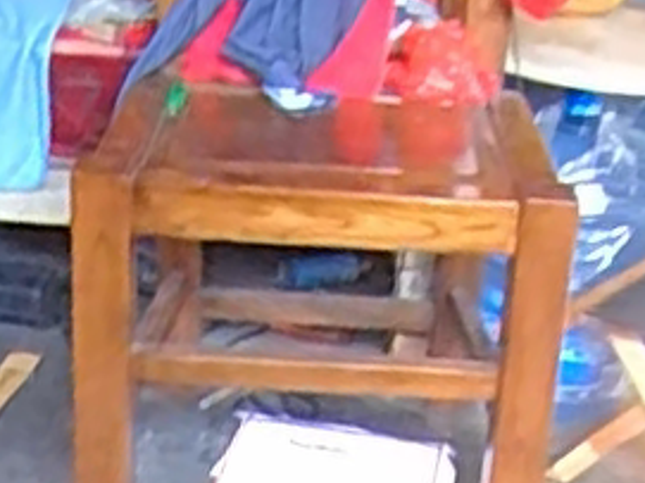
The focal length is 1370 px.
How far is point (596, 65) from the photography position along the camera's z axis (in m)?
1.857

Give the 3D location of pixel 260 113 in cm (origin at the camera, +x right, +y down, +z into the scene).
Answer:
(-7.0, -14.5, 155.9)

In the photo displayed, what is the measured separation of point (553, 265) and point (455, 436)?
508mm

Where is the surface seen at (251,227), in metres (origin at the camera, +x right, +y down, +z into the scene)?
(-0.068, -0.014, 1.313)

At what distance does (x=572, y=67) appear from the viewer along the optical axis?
6.055 ft

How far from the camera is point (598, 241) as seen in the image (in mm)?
1726

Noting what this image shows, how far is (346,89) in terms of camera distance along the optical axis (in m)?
1.641

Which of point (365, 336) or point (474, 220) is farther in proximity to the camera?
point (365, 336)

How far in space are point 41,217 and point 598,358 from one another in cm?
73.5

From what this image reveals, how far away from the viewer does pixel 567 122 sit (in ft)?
5.800

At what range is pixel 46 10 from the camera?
1.718 metres

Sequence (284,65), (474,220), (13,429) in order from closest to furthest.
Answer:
(474,220) → (284,65) → (13,429)

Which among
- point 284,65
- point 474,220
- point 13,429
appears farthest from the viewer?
point 13,429

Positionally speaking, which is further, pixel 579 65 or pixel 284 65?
pixel 579 65

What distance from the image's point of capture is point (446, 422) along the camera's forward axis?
1807 mm

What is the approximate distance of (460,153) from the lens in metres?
1.526

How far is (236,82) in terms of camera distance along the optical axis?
63.17 inches

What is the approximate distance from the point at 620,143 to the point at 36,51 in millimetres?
736

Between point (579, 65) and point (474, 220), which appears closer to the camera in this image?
point (474, 220)

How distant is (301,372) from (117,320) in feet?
0.640

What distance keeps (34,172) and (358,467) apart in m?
0.553

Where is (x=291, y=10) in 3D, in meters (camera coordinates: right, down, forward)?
(-0.035, -0.262, 1.569)

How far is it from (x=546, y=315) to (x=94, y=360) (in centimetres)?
45.9
